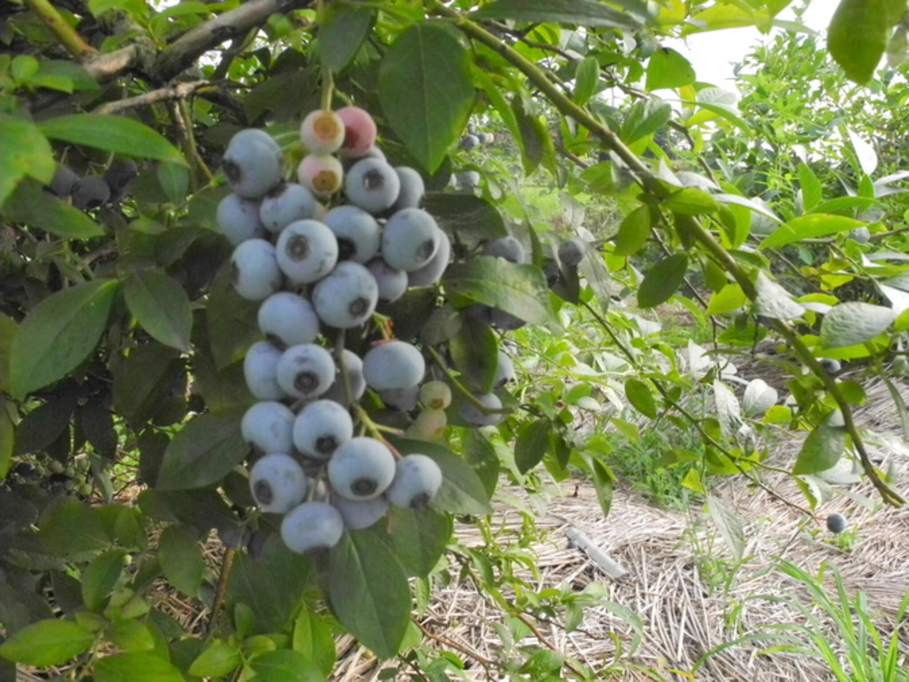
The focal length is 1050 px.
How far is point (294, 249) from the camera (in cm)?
24.4
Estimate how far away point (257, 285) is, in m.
0.252
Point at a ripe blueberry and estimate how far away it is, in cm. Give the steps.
Position in the image: (252, 163)
Edge pixels: (252, 198), (253, 128)
Size in pixels = sqrt((253 - 252)^2 + (198 - 128)^2) = 70 px
Actual size: about 1.7 cm
Depth = focal length * actual size / size in pixels = 1050 * 1.7 / 70 = 25.5 cm
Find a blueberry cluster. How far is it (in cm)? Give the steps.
Position in the image: (323, 299)
Edge pixels: (319, 110), (337, 539)
Size in pixels = sqrt((337 - 319)^2 + (539 - 110)^2) = 429 px
Actual size: about 10.4 cm
Depth = focal length * actual size / size in pixels = 1050 * 10.4 / 429 = 25.5 cm
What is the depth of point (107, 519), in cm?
36.8
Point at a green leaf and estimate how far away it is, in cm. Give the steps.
Position in the image: (426, 91)
Edge pixels: (424, 24), (430, 171)
Size in pixels = sqrt((430 - 424)^2 + (171 - 24)^2) = 147 px
Actual size: about 3.7 cm
Depth = focal length * actual size / size in pixels = 1050 * 3.7 / 147 = 26.4 cm
